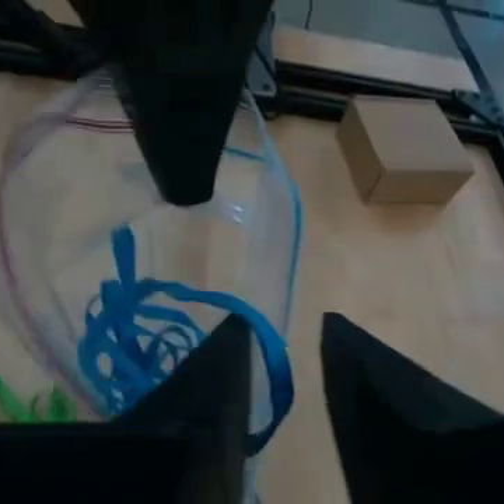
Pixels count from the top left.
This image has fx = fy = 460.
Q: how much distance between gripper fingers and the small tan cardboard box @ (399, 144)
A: My estimate: 399 millimetres.
